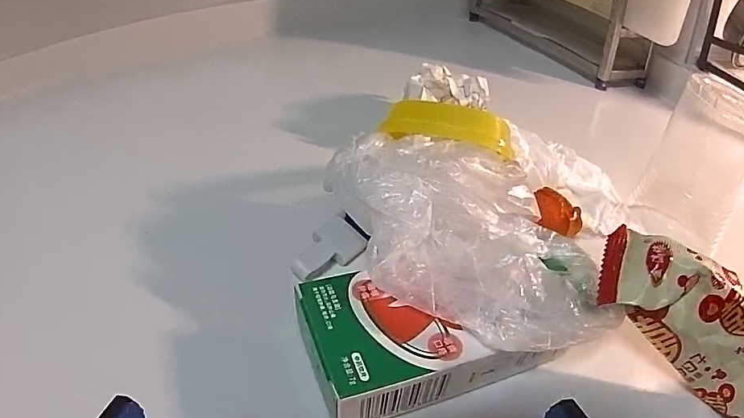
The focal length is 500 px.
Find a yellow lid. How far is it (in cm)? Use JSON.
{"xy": [485, 130], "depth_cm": 20.5}
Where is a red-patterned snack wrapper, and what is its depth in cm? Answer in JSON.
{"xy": [687, 304], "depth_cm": 14.8}
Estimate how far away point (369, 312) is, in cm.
17.0
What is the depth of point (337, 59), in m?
0.420
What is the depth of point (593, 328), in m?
0.165
